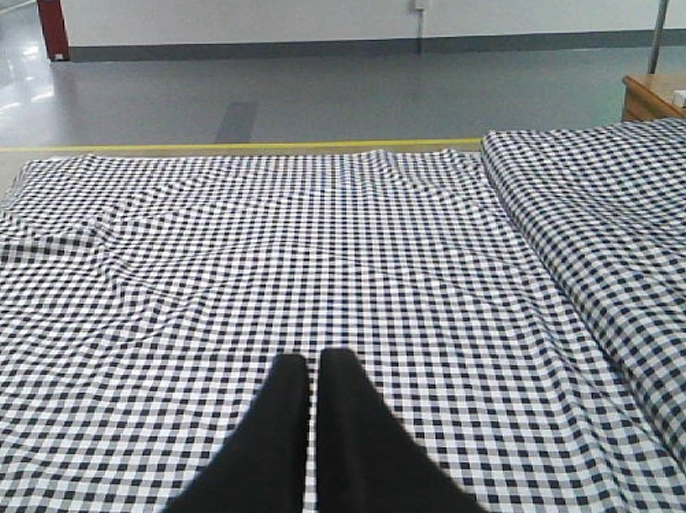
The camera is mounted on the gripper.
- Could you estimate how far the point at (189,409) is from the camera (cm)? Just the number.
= 77.8
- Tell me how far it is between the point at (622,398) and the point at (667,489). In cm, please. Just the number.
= 12.0
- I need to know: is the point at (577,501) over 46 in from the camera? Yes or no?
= no
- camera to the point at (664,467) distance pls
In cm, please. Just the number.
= 69.6
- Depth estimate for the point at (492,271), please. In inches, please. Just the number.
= 41.2
